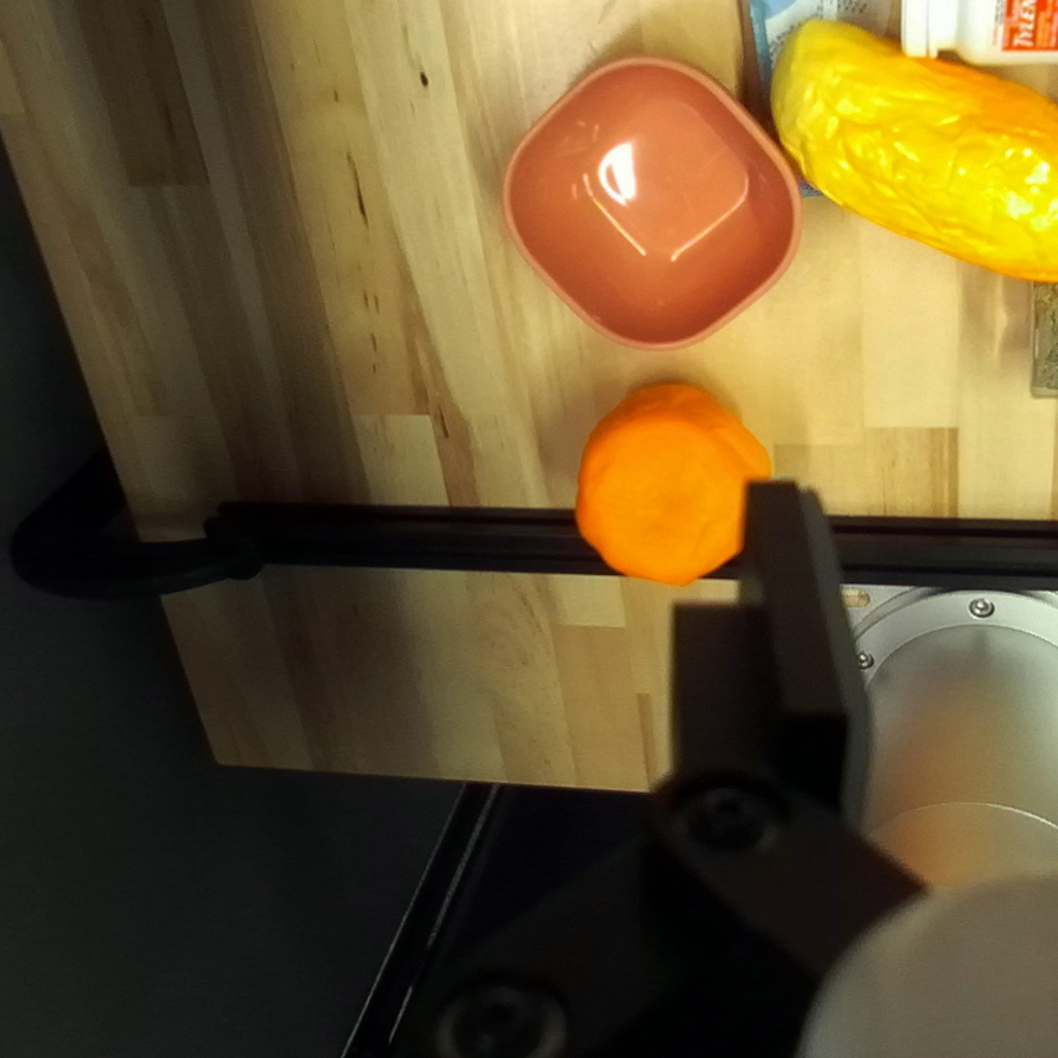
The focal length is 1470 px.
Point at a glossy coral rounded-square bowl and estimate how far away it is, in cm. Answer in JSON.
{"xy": [646, 176], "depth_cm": 51.4}
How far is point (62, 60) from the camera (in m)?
0.553
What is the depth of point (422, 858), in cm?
105.5
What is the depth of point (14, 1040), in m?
0.639
